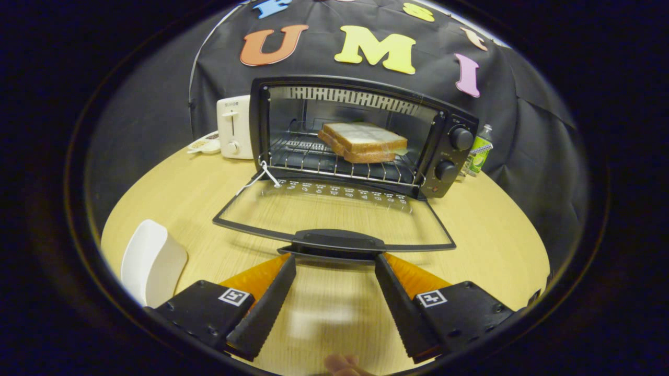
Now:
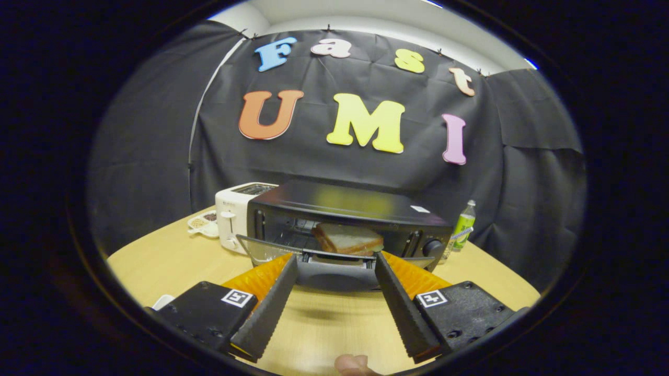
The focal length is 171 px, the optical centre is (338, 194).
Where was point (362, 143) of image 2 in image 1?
[372, 62]
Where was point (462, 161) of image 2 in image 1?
[476, 94]
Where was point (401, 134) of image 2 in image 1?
[412, 60]
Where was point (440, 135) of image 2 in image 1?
[453, 68]
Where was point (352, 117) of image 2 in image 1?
[360, 42]
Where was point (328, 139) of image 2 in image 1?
[336, 58]
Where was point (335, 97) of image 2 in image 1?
[342, 28]
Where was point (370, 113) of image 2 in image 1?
[379, 40]
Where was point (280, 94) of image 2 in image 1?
[283, 29]
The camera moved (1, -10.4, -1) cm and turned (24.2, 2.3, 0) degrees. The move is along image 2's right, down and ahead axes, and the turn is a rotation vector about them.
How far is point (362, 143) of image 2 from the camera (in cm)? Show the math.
Same point in image 1: (372, 62)
Lens distortion: too large to triangulate
Depth ≈ 69.6 cm
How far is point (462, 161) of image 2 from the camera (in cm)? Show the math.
Same point in image 1: (476, 94)
Lens distortion: too large to triangulate
Depth ≈ 68.8 cm
